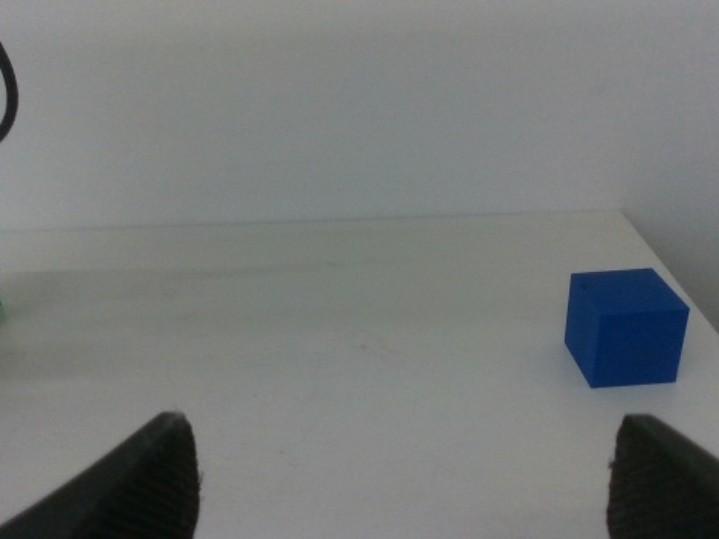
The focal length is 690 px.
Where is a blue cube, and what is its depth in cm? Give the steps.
Pixel: (625, 310)
Edge pixels: (564, 331), (686, 323)
Apparent size = √((686 - 564)² + (331 - 323)²) = 122 px
Physical size ≈ 7.3 cm
Depth = focal length × physical size / apparent size = 690 × 7.3 / 122 = 41.3 cm
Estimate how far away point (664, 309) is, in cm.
37.7
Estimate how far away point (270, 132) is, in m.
0.62
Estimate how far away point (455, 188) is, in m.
0.64
